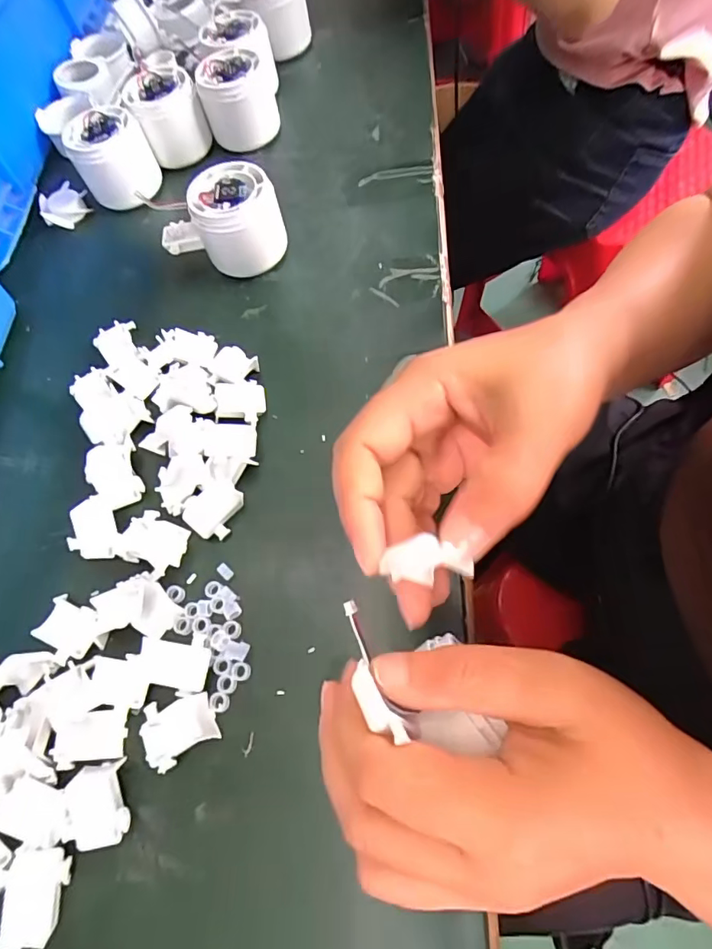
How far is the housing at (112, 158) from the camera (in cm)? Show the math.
Edge pixels: (85, 110), (137, 208)
True size: about 8.9 cm
Size in pixels = sqrt((137 - 85)^2 + (208 - 110)^2) = 111 px
Focal length: about 510 px
Depth = focal length * true size / size in pixels = 510 * 8.9 / 111 = 40.9 cm
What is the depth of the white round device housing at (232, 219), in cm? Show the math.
Edge pixels: (162, 233), (287, 234)
True size: about 8.6 cm
Size in pixels = sqrt((287 - 162)^2 + (234 - 233)^2) = 125 px
Depth = focal length * true size / size in pixels = 510 * 8.6 / 125 = 35.1 cm
